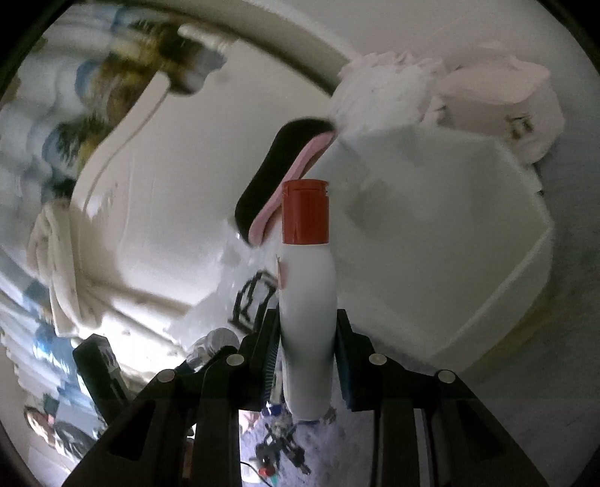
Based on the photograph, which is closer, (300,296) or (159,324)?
(300,296)

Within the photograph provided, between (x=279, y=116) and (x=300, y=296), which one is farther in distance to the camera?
(x=279, y=116)

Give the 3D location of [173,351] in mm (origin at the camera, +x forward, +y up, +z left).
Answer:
(738, -361, 516)

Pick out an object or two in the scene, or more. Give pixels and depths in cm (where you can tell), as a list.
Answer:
- white storage box (449, 232)
- white lotion bottle (307, 318): 9.6 cm

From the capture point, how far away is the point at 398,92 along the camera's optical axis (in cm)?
36.9

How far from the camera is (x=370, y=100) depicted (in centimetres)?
40.9

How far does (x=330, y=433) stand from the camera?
0.286 meters

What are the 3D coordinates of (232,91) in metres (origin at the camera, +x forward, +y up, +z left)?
(0.529, 0.491, 0.219)

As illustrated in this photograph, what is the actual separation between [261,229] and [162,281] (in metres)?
0.488

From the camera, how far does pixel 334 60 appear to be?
49.4 centimetres

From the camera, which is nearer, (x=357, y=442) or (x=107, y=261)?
(x=357, y=442)

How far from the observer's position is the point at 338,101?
1.618 feet

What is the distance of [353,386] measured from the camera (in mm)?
71

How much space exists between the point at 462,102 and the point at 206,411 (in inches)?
15.45

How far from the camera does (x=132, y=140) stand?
48.4 cm

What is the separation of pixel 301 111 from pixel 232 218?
1.325ft

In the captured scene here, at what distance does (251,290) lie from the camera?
0.594 m

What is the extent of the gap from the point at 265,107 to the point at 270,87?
2.79 inches
